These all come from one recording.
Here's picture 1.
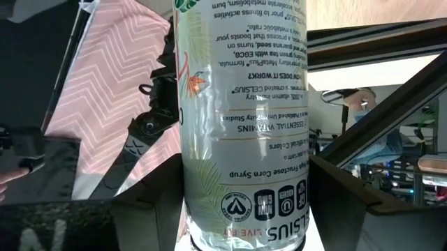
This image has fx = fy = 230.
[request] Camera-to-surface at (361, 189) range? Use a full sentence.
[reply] The distance between the lens and the surface at (361, 189) is 7.0 centimetres.
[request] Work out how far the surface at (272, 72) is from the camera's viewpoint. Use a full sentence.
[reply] The range from the camera to the surface at (272, 72) is 7.8 centimetres.
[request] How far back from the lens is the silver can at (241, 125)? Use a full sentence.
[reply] The silver can at (241, 125) lies at roughly 7.8 centimetres from the camera.
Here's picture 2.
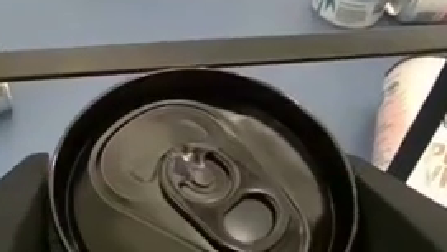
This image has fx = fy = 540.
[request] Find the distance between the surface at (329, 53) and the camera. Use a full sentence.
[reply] In camera coordinates, the surface at (329, 53) has a depth of 15.2 centimetres.
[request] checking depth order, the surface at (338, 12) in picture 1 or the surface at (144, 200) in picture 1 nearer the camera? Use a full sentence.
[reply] Of the surface at (338, 12) in picture 1 and the surface at (144, 200) in picture 1, the lower depth value goes to the surface at (144, 200) in picture 1.
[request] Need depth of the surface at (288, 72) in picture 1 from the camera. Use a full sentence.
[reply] The distance between the lens and the surface at (288, 72) in picture 1 is 8.1 centimetres.
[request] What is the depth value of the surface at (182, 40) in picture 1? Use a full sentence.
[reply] From the lens, the surface at (182, 40) in picture 1 is about 8.5 centimetres away.
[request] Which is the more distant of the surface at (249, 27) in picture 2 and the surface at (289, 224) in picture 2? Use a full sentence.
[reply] Of the surface at (249, 27) in picture 2 and the surface at (289, 224) in picture 2, the one farther from the camera is the surface at (249, 27) in picture 2.
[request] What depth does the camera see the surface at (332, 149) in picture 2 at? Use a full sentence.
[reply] The image puts the surface at (332, 149) in picture 2 at a depth of 10.5 centimetres.
